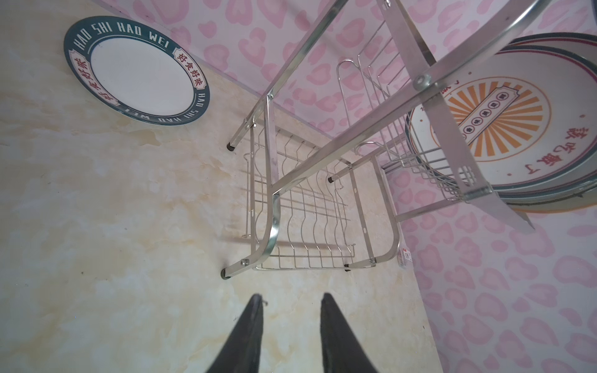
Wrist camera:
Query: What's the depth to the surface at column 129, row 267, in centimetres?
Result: 26.0 cm
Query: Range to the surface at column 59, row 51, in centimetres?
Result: 30.1 cm
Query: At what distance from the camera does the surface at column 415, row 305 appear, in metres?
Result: 0.659 m
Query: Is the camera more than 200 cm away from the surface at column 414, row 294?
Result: no
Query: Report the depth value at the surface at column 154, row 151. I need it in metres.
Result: 0.332 m
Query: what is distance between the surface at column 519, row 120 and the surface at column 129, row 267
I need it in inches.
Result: 19.7 in
